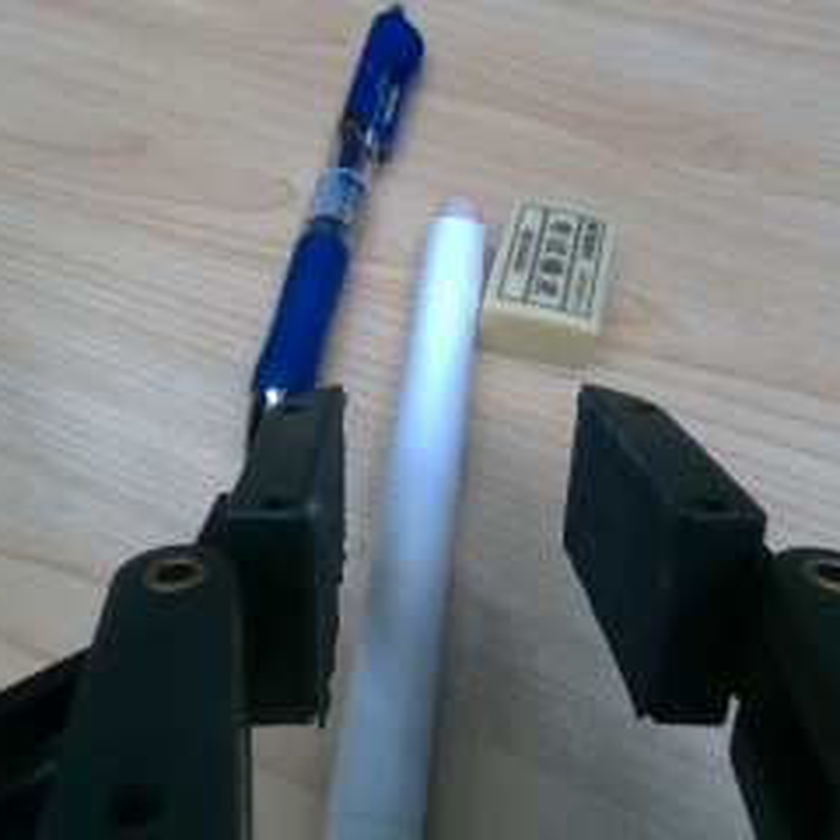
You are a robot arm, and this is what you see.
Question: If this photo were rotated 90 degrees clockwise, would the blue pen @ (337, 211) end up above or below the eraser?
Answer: above

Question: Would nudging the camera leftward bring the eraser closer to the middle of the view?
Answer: no

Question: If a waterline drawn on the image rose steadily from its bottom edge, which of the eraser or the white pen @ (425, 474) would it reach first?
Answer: the white pen

